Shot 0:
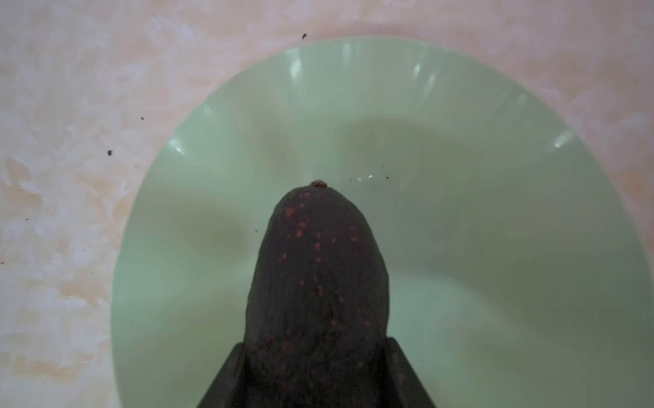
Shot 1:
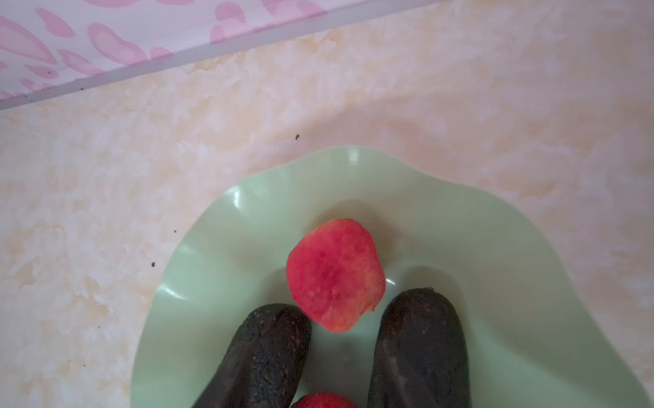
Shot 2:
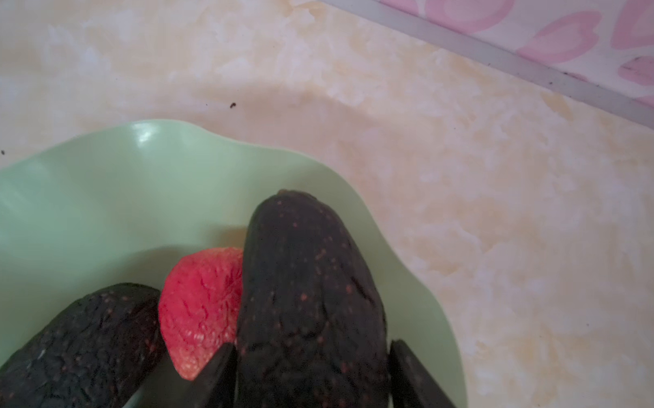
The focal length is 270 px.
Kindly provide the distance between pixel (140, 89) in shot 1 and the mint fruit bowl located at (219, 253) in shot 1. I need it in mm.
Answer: 250
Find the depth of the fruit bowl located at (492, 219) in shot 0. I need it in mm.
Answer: 148
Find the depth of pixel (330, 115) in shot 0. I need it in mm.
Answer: 153
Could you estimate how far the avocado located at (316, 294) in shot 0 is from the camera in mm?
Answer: 72
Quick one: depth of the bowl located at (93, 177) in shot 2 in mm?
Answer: 104
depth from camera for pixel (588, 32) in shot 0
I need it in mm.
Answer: 195
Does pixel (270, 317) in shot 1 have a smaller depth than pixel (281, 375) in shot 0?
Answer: No.
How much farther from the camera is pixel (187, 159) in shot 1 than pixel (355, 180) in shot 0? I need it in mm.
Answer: 78
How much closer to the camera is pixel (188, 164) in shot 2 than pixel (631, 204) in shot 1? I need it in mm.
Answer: 46
